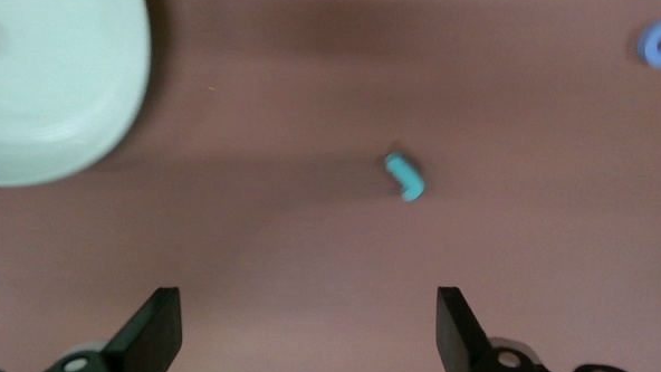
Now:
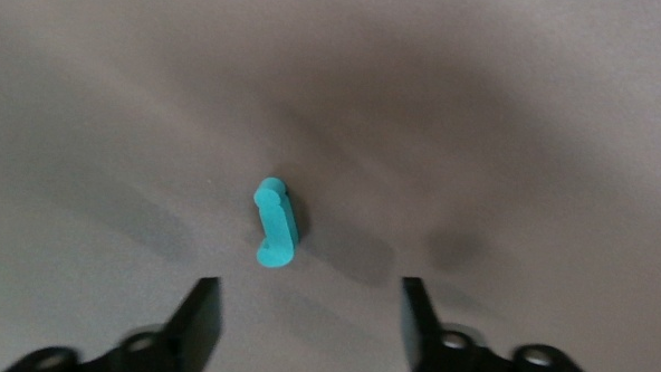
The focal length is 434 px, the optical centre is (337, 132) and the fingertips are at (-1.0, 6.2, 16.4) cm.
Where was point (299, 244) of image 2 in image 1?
[422, 179]
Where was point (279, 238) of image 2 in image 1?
[410, 182]
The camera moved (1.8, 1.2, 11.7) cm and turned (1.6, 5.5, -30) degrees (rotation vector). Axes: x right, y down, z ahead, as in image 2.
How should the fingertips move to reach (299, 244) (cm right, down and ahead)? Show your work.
Match in image 1: (422, 179)
Lens distortion: small
Without the rotation = (422, 179) rotated by (-1.6, -5.5, 30) degrees = (344, 216)
Parallax in x = 344 − 299 = 45 px
Pixels from centre = 344 − 337 = 7 px
Depth = (focal length × move right − pixels from centre × move ahead) ÷ parallax = (434 × 1.8 − 7 × 11.7) ÷ 45 = (781.2 − 81.9) ÷ 45 = 699.3 ÷ 45 = 15.5 cm
Right of the camera = (x − centre x) × depth ÷ focal length = (299 − 337) × 15.5 ÷ 434 = -1.4 cm
Down from the camera = (y − centre y) × depth ÷ focal length = (244 − 132) × 15.5 ÷ 434 = 4.0 cm
Offset = (right, down, depth) − fingertips = (-1.4, 4.0, 15.5) − (-1.0, 6.2, 16.4) = (-0.4, -2.2, -0.9) cm
Would closing now pinch that exact spot? no
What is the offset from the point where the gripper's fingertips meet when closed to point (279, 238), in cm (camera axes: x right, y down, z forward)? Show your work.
Match in image 1: (410, 182)
Lens distortion: small
Without the rotation = (410, 182) rotated by (-1.6, -5.5, 30) degrees = (332, 212)
Parallax in x = 332 − 279 = 53 px
Pixels from centre = 332 − 337 = -5 px
Depth = (focal length × move right − pixels from centre × move ahead) ÷ parallax = (434 × 1.8 − (-5) × 11.7) ÷ 53 = (781.2 − (-58.5)) ÷ 53 = 839.7 ÷ 53 = 15.8 cm
Right of the camera = (x − centre x) × depth ÷ focal length = (279 − 337) × 15.8 ÷ 434 = -2.1 cm
Down from the camera = (y − centre y) × depth ÷ focal length = (238 − 132) × 15.8 ÷ 434 = 3.9 cm
Offset = (right, down, depth) − fingertips = (-2.1, 3.9, 15.8) − (-1.0, 6.2, 16.4) = (-1.1, -2.3, -0.6) cm
Would closing now pinch that exact spot? no
